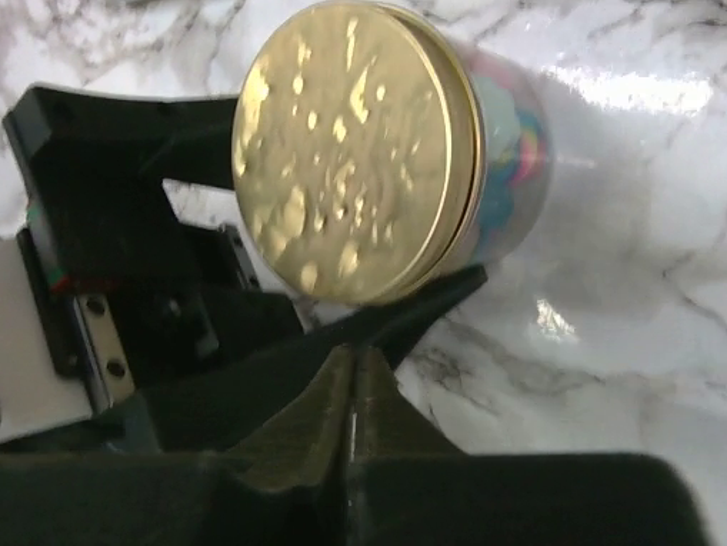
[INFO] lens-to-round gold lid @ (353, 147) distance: 14.9 cm
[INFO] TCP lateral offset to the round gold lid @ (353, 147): Left: 0.1 cm
